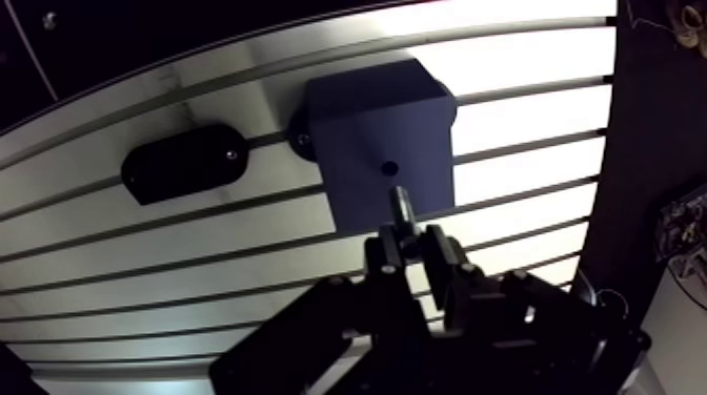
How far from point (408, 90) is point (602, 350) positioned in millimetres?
160

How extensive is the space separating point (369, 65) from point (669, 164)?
2.060m

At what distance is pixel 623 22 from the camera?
112.4 centimetres

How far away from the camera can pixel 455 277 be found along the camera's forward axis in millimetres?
133

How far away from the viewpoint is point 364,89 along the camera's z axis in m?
0.223

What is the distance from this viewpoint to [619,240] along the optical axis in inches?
69.19

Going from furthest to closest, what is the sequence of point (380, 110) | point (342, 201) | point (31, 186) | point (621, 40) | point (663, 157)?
point (663, 157), point (621, 40), point (31, 186), point (342, 201), point (380, 110)

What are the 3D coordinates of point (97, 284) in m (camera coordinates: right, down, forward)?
(-0.251, 0.086, 0.360)

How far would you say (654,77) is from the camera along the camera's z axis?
49.21 inches

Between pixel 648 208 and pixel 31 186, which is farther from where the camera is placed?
pixel 648 208

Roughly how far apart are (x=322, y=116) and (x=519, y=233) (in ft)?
0.824

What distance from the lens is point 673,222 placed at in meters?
1.585

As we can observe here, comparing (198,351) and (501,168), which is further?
(198,351)

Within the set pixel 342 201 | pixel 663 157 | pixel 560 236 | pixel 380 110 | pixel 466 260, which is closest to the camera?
pixel 466 260

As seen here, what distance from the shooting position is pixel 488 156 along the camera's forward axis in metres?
0.305

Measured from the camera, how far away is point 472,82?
0.264 meters

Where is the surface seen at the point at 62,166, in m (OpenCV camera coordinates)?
(-0.228, -0.029, 0.276)

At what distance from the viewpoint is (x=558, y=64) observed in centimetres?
25.6

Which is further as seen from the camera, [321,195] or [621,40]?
[621,40]

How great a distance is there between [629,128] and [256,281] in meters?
1.719

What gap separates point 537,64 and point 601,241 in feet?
6.373

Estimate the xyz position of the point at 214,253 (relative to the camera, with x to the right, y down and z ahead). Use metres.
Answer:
(-0.109, 0.046, 0.342)

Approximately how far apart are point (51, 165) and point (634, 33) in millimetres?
1753
